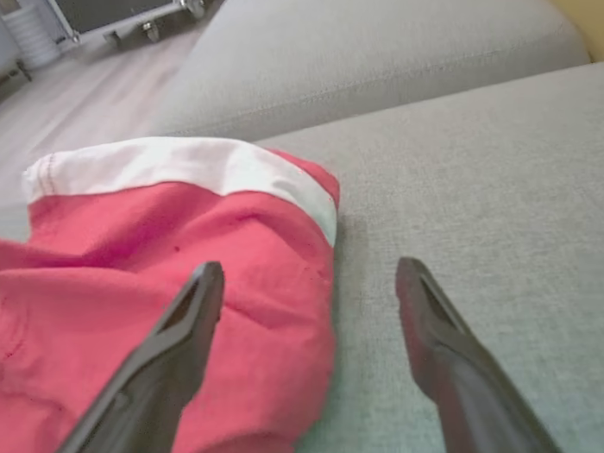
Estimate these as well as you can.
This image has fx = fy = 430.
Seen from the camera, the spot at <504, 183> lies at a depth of 222 millimetres.
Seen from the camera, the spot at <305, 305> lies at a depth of 152 millimetres.
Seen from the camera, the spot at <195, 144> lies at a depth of 203 millimetres.
